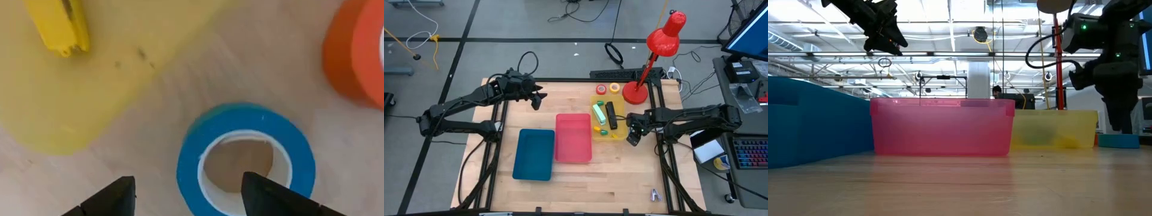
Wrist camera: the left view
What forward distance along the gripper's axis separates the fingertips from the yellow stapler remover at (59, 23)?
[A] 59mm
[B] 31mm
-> [B]
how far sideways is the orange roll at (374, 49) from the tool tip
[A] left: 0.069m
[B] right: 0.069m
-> [B]
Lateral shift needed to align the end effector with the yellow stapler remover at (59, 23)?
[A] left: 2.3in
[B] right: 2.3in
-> [A]
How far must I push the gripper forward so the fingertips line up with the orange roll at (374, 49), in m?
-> 0.006m
